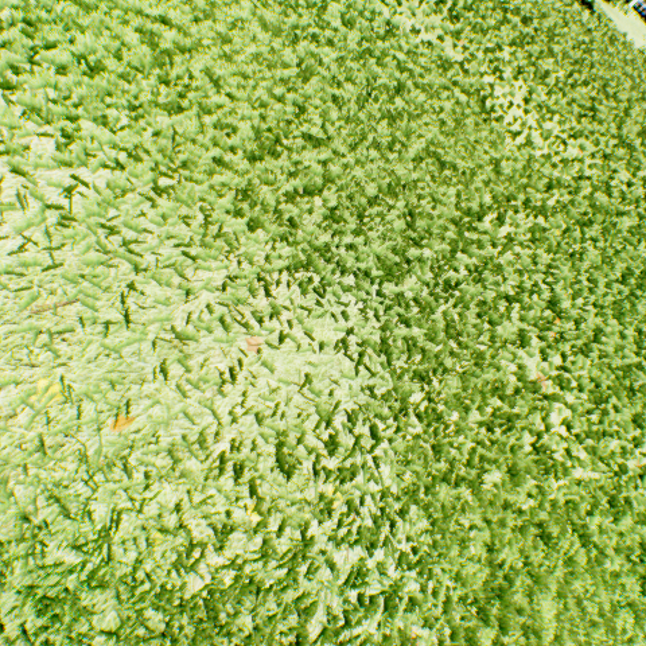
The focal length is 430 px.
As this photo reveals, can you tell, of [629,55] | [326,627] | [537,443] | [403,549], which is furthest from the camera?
[629,55]

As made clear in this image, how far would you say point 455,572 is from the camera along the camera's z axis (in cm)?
246

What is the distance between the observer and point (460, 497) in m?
2.62

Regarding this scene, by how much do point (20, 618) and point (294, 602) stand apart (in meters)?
1.04

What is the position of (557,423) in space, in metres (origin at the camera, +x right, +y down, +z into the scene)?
(1.85, 0.78, 3.29)

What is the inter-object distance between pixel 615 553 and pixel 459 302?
2063 mm

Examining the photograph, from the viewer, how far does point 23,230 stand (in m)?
2.26

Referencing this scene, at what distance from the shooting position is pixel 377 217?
3.27m

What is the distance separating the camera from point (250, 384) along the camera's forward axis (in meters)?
2.42

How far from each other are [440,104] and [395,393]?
3414 mm

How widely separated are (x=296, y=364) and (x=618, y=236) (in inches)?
187

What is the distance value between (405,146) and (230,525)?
3314mm

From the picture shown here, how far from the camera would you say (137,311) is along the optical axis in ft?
7.68

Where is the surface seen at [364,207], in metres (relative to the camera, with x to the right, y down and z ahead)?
(0.33, -0.90, 3.25)

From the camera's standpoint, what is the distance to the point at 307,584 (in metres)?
2.13

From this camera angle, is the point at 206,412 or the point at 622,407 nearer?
the point at 206,412

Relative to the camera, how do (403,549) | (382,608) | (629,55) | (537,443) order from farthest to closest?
(629,55)
(537,443)
(403,549)
(382,608)

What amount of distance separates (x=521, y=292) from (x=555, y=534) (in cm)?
191

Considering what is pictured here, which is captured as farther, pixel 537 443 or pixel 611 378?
pixel 611 378

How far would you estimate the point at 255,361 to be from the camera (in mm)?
2419

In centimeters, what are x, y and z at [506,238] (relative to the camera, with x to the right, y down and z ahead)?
(175, -80, 389)

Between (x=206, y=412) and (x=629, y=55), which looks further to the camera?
(x=629, y=55)

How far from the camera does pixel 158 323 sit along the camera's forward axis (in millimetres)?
2357
